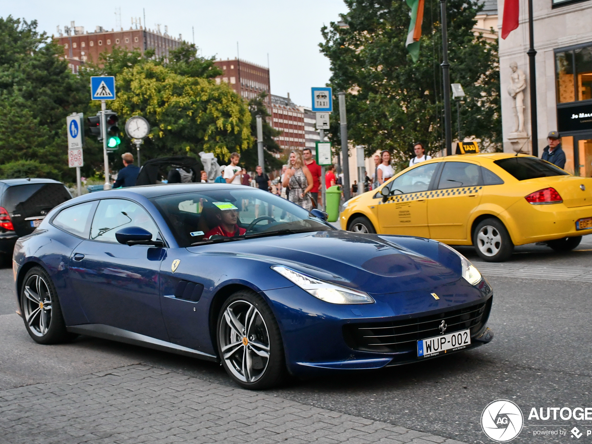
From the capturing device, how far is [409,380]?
4988 mm

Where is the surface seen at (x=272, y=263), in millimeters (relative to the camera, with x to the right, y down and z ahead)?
(-153, 270, 4990)

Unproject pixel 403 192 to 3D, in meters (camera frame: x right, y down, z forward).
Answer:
(1.77, -0.49, 12.81)

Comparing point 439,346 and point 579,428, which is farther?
point 439,346

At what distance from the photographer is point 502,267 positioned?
428 inches

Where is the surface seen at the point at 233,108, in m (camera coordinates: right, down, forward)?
(-5.24, -9.58, 65.51)

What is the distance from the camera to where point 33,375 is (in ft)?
19.4

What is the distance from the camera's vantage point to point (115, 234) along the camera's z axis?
5884mm

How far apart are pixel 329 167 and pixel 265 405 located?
21.7 meters

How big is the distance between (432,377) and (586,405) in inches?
41.4

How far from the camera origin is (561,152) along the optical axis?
1490cm

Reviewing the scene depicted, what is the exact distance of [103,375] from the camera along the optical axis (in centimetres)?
579

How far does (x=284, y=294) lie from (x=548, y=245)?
8.55 metres

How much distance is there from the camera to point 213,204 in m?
6.06

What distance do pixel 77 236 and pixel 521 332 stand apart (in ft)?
12.6

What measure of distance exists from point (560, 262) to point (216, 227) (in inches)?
268

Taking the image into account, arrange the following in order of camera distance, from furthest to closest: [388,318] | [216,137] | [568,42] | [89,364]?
[216,137] → [568,42] → [89,364] → [388,318]

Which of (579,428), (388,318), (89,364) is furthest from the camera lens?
(89,364)

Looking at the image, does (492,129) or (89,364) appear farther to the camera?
(492,129)

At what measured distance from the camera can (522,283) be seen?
927 cm

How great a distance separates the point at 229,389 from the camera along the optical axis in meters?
5.11

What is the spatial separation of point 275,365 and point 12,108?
47.2 m

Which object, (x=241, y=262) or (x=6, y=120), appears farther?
(x=6, y=120)
